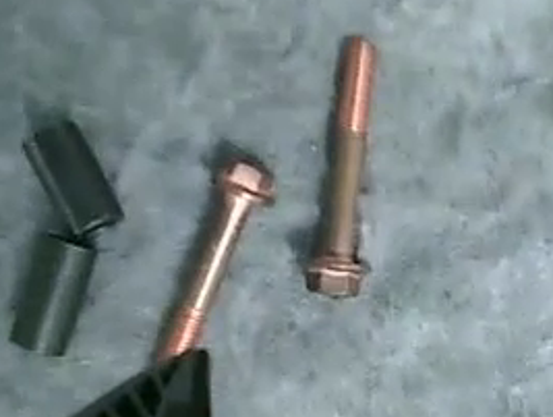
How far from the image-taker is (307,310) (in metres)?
0.28

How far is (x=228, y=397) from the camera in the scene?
278mm

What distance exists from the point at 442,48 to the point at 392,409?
0.11 m

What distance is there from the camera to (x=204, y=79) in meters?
0.29

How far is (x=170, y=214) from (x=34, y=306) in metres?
0.05

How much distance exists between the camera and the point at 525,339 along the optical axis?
0.27 m

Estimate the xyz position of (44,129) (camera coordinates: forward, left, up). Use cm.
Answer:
(28.1, 7.0, 2.4)

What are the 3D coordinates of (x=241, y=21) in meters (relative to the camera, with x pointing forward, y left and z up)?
(0.286, 0.011, 0.057)

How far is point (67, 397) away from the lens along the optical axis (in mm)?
287

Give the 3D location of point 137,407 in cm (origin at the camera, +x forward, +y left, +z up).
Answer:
(11.2, 1.7, -2.4)

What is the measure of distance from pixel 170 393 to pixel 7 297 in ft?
0.63

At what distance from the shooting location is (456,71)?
0.27 m

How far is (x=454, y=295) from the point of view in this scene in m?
0.27

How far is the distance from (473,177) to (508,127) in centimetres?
1.8

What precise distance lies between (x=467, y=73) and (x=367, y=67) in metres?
0.03

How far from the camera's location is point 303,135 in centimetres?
28.0

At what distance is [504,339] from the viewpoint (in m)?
0.27

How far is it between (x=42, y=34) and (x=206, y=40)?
0.05 m
